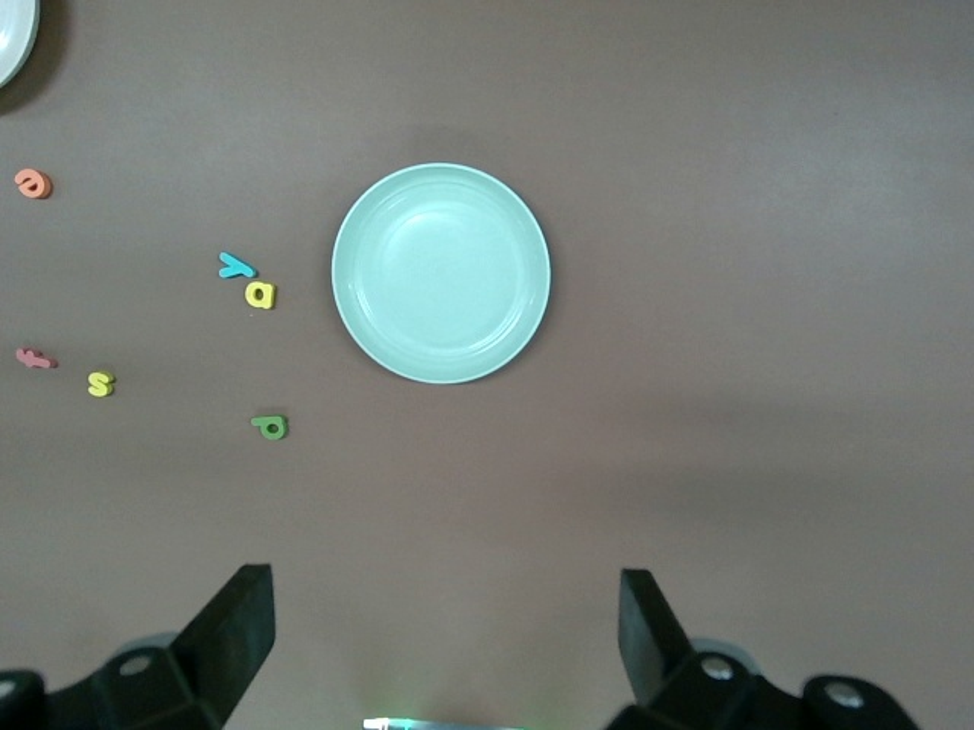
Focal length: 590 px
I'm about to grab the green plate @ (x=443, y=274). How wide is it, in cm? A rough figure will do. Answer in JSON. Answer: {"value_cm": 20}
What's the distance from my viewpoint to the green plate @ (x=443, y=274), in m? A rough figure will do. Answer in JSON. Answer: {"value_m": 0.56}
